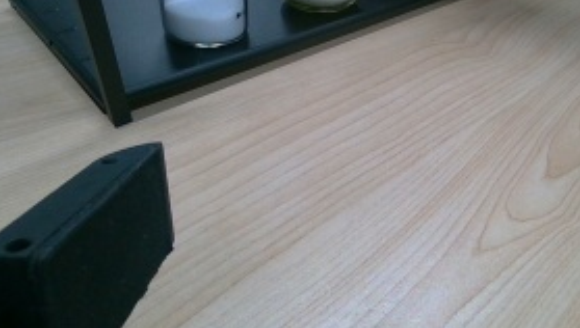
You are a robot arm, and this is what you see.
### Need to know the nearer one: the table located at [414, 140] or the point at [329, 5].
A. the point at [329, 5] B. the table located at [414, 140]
B

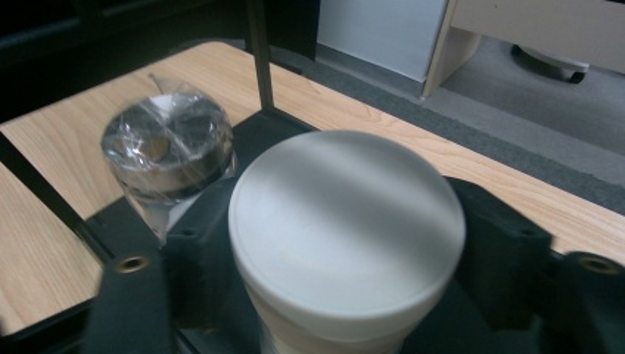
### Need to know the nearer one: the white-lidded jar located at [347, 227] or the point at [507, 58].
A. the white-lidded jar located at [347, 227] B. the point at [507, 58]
A

